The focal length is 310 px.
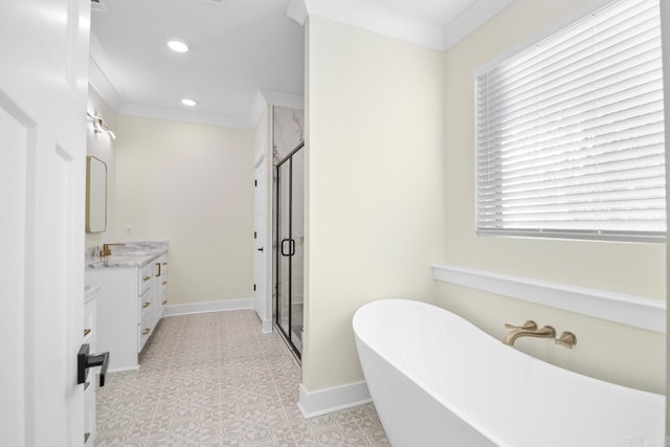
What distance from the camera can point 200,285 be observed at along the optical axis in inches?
163

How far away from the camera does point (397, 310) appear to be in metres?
2.03

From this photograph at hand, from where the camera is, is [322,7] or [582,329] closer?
[582,329]

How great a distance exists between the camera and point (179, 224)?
4082mm

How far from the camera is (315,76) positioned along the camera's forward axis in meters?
1.96

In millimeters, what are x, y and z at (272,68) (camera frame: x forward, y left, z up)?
(2932, 584, 1452)

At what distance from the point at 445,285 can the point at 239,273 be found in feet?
9.78

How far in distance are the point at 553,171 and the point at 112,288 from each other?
3130 mm

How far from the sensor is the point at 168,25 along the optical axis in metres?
2.31

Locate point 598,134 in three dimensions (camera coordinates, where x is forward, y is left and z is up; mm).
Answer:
(1454, -1223, 413)

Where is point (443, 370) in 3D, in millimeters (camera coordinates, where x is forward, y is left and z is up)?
(1808, -626, -847)

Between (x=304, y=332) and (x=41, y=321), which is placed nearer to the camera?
(x=41, y=321)

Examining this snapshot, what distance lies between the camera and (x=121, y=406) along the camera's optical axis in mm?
2012

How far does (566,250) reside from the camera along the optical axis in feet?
5.16

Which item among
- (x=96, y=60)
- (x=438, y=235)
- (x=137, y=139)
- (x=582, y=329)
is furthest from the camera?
(x=137, y=139)

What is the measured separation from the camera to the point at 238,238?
14.3 feet

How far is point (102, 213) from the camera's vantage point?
3.30m

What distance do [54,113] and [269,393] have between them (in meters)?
2.11

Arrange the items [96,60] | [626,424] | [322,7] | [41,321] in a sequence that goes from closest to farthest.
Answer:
[41,321] → [626,424] → [322,7] → [96,60]

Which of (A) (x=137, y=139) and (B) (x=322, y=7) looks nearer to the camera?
(B) (x=322, y=7)

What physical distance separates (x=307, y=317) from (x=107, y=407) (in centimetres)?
141

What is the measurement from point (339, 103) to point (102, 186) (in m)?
2.77

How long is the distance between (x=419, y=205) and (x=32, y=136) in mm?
2109
